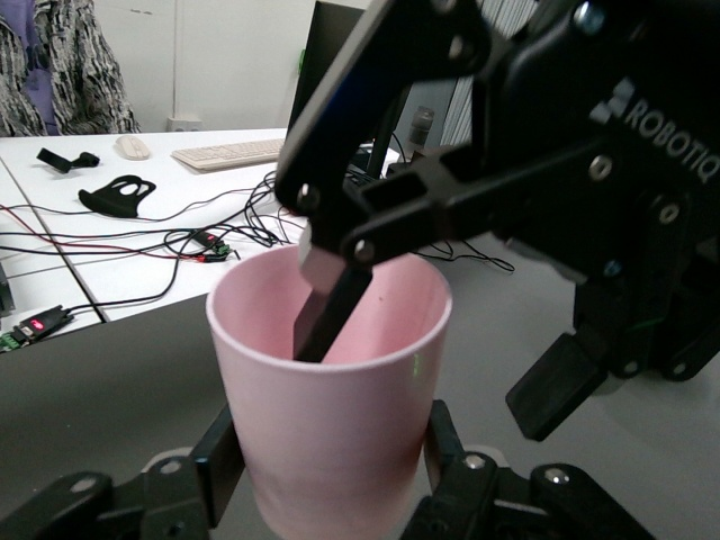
How far into the scene is the point at (577, 506), counting from the camera (cm)?
Answer:
9 cm.
How far into the scene is the point at (641, 437), counting from the camera (cm)?
Answer:
75 cm.
How far into the scene is the point at (669, 489), counting from the camera (cm)?
Answer:
68 cm.
